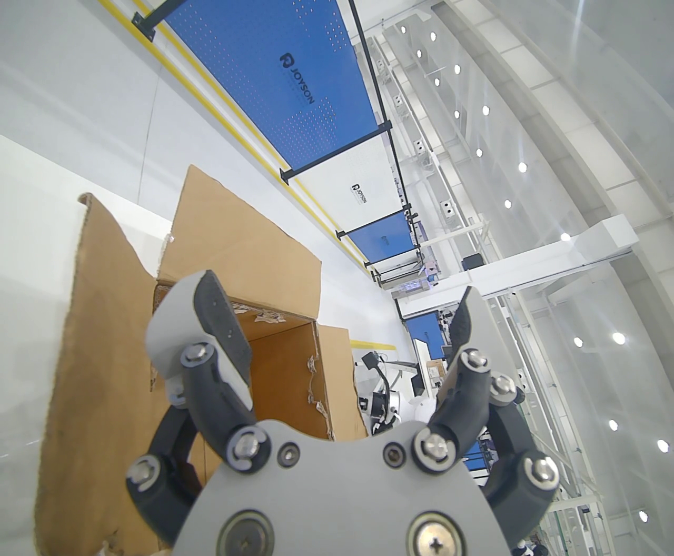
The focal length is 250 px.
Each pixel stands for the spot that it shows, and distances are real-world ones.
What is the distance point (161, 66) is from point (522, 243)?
7.511 m

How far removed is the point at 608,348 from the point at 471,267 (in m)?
3.420

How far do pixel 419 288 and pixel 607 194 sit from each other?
4082mm

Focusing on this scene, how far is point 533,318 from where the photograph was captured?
6465 mm

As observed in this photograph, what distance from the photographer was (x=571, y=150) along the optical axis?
184.46 inches

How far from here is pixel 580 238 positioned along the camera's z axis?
487.1 centimetres

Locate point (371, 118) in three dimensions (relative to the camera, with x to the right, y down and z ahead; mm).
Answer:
(245, -1363, 2111)

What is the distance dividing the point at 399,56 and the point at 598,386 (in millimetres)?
10179

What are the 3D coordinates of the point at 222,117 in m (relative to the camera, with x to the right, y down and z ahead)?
(-0.889, -1.189, 1.802)

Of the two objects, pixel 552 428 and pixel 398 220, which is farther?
pixel 552 428

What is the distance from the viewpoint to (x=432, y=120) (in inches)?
285.81

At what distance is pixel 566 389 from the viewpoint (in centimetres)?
584.7

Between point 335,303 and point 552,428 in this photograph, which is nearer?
point 335,303

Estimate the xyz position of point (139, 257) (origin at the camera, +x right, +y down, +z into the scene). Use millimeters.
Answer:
(-299, -31, 359)

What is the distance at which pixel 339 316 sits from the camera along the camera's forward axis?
112.87 inches

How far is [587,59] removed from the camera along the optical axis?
13.134ft

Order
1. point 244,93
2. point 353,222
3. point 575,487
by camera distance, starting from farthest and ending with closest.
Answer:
1. point 575,487
2. point 353,222
3. point 244,93

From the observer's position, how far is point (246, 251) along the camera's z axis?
319 millimetres

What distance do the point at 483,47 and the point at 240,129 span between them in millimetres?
7348

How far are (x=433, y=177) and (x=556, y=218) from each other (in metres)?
3.174

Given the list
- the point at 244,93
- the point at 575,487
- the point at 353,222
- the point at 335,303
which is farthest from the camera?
the point at 575,487

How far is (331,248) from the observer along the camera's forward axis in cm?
334.4
